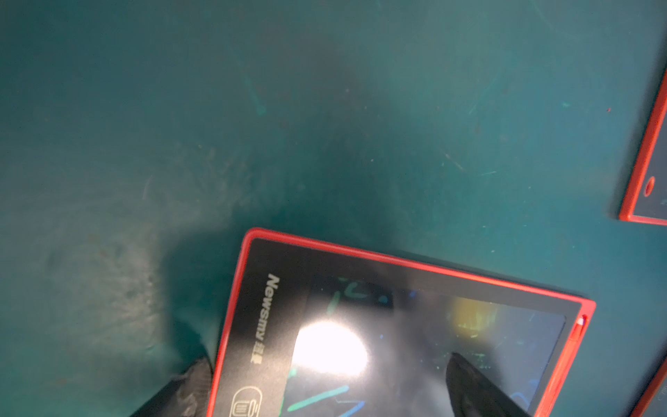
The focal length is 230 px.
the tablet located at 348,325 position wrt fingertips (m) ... 0.008 right; 0.004 up; 0.011 forward
